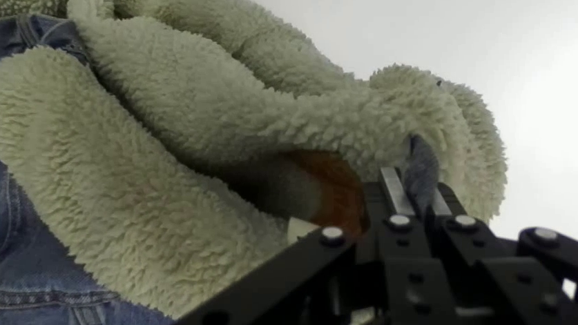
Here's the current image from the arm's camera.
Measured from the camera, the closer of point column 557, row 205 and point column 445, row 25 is point column 445, row 25.
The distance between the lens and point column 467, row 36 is 45.5 centimetres.
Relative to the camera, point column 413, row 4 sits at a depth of 44.4 centimetres.
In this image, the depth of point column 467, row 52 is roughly 46.0 centimetres.
